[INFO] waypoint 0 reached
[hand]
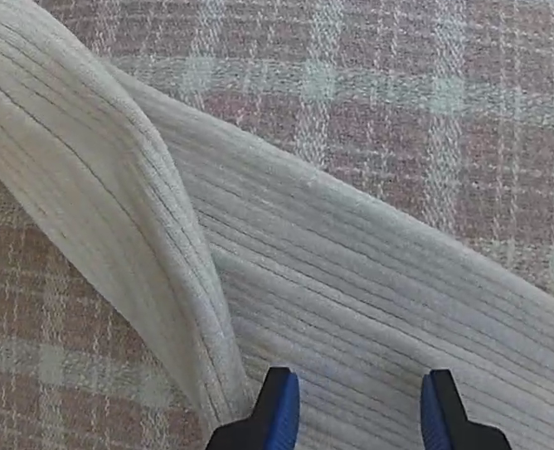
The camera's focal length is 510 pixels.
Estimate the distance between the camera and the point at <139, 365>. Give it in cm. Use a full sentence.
The point at <139, 365> sits 13.5cm from the camera.
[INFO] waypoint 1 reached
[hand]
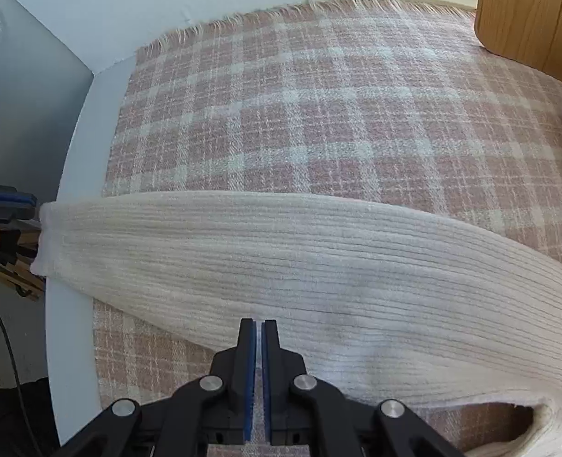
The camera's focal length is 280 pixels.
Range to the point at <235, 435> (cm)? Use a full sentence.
The point at <235, 435> is at a depth of 6.1cm.
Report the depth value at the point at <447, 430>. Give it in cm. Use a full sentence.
Judging by eye, the point at <447, 430> is 13.3cm from the camera.
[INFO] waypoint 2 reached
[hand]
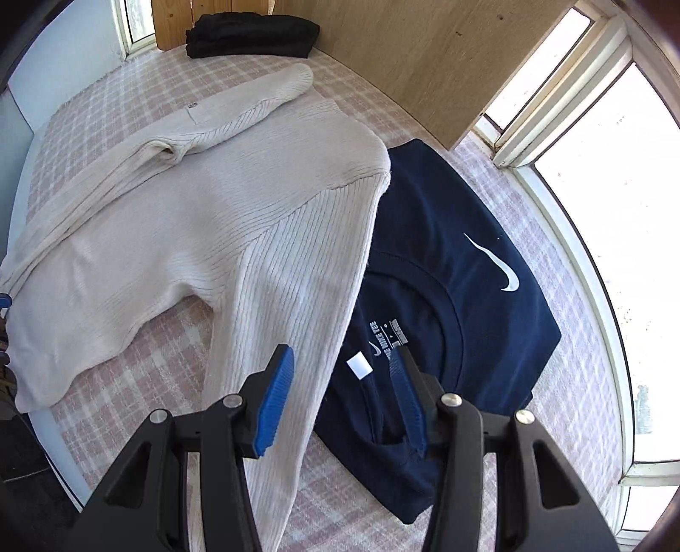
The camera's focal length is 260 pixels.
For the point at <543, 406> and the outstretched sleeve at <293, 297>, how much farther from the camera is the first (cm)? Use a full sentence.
From the camera, the point at <543, 406> is more distant than the outstretched sleeve at <293, 297> by 3.5cm.
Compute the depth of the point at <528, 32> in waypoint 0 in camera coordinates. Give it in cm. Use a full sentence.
The point at <528, 32> in waypoint 0 sits 13.1cm from the camera.
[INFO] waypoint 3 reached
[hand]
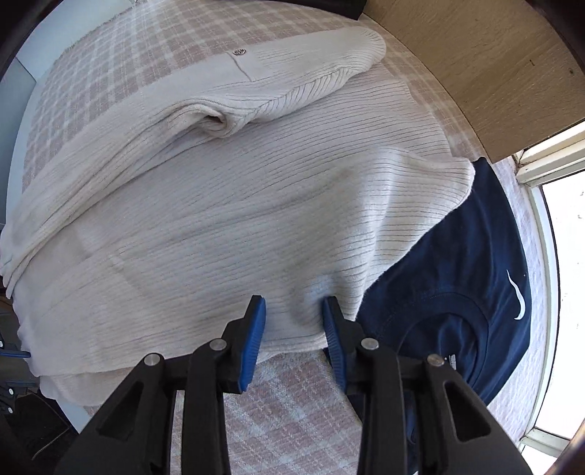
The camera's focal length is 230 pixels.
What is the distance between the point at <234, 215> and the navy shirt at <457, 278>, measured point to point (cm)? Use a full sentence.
The distance of the point at <234, 215> from the navy shirt at <457, 278> is about 20.3cm.
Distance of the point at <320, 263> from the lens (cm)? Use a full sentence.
The scene depth at the point at <320, 263> is 13.8cm.
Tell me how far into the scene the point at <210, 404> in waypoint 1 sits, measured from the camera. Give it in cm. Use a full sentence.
Looking through the camera, the point at <210, 404> in waypoint 1 is about 6.8cm away.
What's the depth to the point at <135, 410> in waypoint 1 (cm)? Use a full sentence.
The camera sees the point at <135, 410> in waypoint 1 at a depth of 5.9cm.
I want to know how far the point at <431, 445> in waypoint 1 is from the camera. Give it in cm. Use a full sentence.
The image puts the point at <431, 445> in waypoint 1 at a depth of 4.9cm.
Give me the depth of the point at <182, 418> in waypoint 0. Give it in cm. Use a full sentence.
Relative to the camera, the point at <182, 418> in waypoint 0 sits at a depth of 13.0cm.
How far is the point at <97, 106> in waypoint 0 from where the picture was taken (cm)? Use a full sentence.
The depth of the point at <97, 106> in waypoint 0 is 13.1cm.
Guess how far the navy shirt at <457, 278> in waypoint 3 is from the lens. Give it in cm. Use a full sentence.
Relative to the camera, the navy shirt at <457, 278> in waypoint 3 sits at a depth of 16.5cm.
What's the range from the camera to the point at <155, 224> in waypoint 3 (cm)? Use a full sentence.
The estimated depth of the point at <155, 224> in waypoint 3 from the camera is 16.1cm.
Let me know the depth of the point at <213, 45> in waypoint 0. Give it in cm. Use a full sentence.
The camera sees the point at <213, 45> in waypoint 0 at a depth of 14.6cm.
